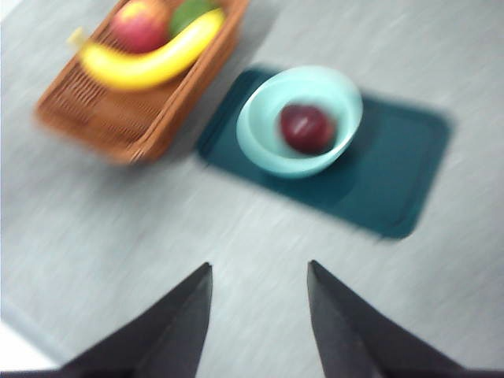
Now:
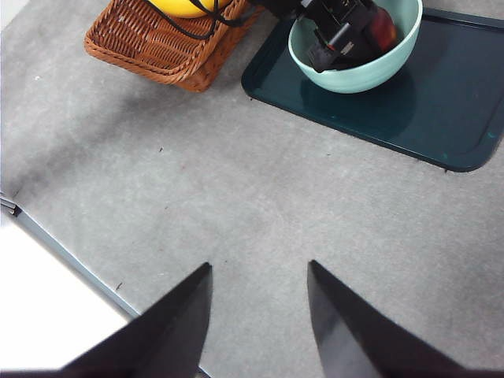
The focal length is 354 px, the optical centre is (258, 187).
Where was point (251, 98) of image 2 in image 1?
[206, 167]
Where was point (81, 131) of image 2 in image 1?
[30, 198]
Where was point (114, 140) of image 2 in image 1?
[67, 208]
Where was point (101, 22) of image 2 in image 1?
[51, 91]
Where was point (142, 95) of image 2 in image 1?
[95, 161]
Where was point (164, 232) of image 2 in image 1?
[123, 306]
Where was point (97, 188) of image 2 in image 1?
[49, 260]
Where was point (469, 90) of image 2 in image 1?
[396, 164]
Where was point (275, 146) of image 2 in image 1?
[230, 214]
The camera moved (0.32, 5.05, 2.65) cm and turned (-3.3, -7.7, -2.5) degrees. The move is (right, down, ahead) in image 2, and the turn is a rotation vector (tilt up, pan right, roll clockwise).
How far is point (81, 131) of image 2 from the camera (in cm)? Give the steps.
Same point in image 1: (30, 198)
Lens distortion: small
Without the rotation = (30, 198) rotated by (3.3, 7.7, 2.5) degrees = (92, 169)
Shift in y = 169 − 131 = 38 px
Pixels from centre = 169 − 187 = -18 px
Depth = (focal length × move down − pixels from centre × move ahead) / shift = (354 × 5.05 − (-18) × 2.65) / 38 = (1787.7 − (-47.7)) / 38 = 1835.4 / 38 = 48.3 cm
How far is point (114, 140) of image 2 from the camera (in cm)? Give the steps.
Same point in image 1: (67, 208)
Lens distortion: small
Without the rotation = (67, 208) rotated by (3.3, 7.7, 2.5) degrees = (125, 180)
Shift in y = 180 − 140 = 40 px
Pixels from centre = 180 − 187 = -7 px
Depth = (focal length × move down − pixels from centre × move ahead) / shift = (354 × 5.05 − (-7) × 2.65) / 40 = (1787.7 − (-18.55)) / 40 = 1806.25 / 40 = 45.2 cm
